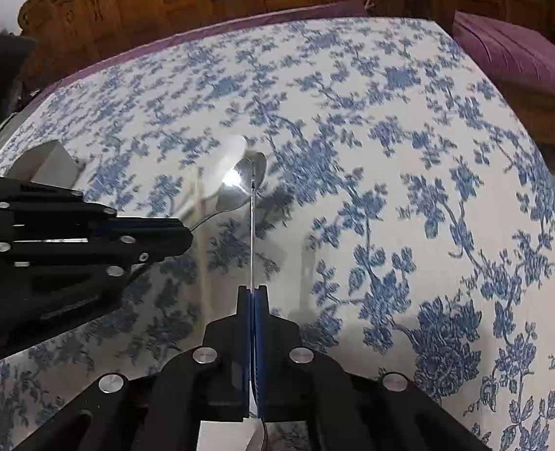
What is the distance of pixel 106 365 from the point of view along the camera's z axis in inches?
6.84

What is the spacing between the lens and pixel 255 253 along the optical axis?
21.0 cm

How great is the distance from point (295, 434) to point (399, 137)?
9.88 inches

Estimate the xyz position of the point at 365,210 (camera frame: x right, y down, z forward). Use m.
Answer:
(0.065, -0.011, 0.214)

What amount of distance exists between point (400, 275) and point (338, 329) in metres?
0.053

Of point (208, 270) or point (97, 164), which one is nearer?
point (208, 270)

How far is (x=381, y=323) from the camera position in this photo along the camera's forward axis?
0.542 feet

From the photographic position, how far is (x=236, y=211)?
0.778 ft

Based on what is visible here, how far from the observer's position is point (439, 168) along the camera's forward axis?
22.5 cm

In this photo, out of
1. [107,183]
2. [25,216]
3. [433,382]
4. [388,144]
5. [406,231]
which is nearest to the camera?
[25,216]

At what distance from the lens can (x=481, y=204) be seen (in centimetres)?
19.6

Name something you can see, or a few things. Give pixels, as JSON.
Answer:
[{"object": "fork", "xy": [252, 225]}, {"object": "purple cushioned bench", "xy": [530, 60]}]

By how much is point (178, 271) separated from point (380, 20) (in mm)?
580

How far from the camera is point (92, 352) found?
181mm

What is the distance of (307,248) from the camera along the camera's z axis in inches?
8.07

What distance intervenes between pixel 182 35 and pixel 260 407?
4.385 ft

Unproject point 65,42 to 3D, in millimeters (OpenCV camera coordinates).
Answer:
(-1188, -1066, 1152)

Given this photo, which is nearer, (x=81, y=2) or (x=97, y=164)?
(x=97, y=164)
